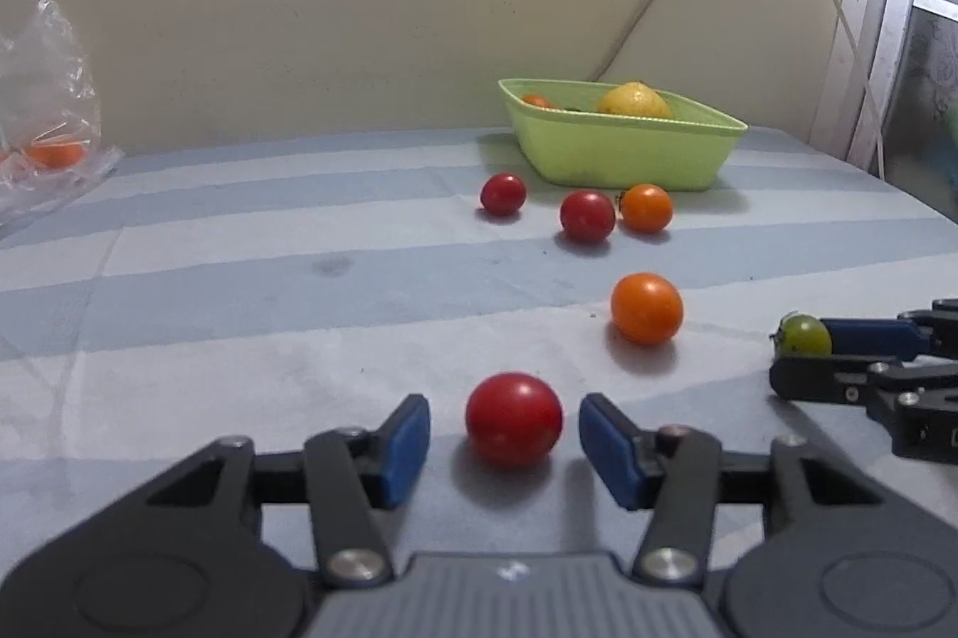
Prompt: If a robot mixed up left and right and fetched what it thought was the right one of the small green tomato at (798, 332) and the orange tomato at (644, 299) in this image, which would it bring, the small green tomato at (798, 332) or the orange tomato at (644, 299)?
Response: the orange tomato

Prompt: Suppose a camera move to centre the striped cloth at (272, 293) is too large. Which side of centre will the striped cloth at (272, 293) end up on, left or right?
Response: right

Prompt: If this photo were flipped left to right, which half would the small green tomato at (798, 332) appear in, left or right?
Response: left

